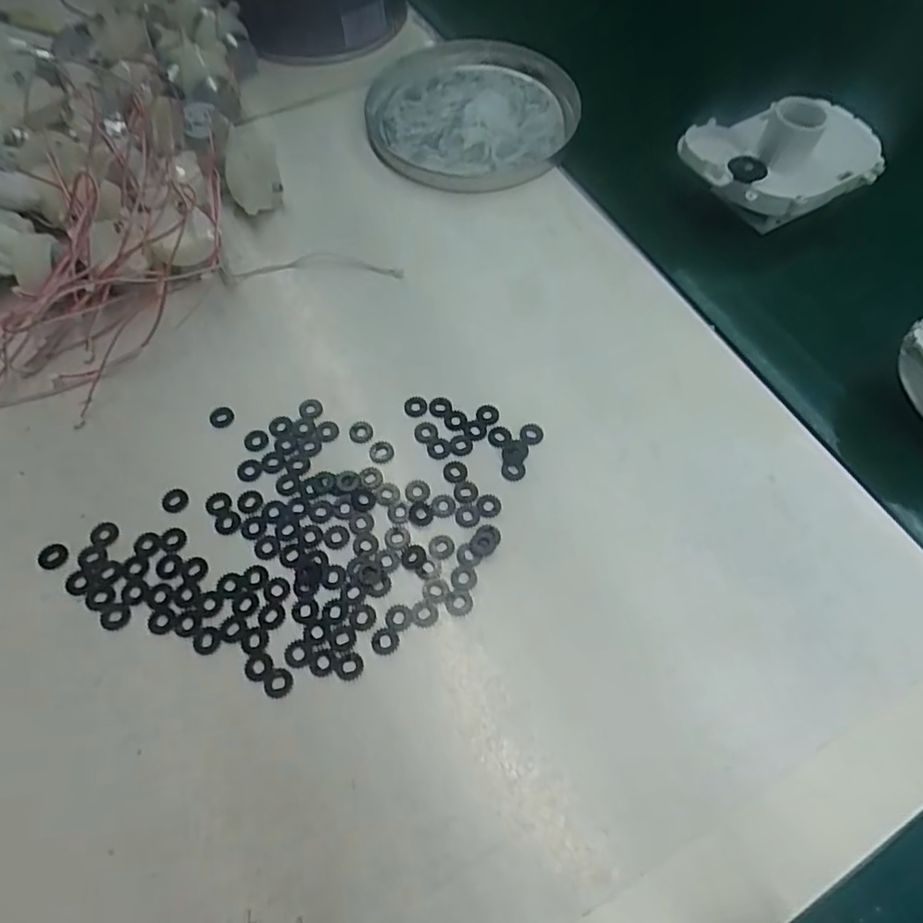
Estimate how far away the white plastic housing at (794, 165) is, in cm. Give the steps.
Edges: (711, 190), (860, 118)
True size ≈ 8.9 cm
Apparent size = √((860 − 711)² + (190 − 118)²) = 165 px
Focal length ≈ 590 px
Depth = focal length × true size ÷ apparent size = 590 × 8.9 ÷ 165 = 31.8 cm
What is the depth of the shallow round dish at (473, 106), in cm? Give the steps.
Edges: (364, 114), (580, 114)
True size ≈ 13.7 cm
Apparent size = 580 − 364 = 216 px
Depth = focal length × true size ÷ apparent size = 590 × 13.7 ÷ 216 = 37.4 cm
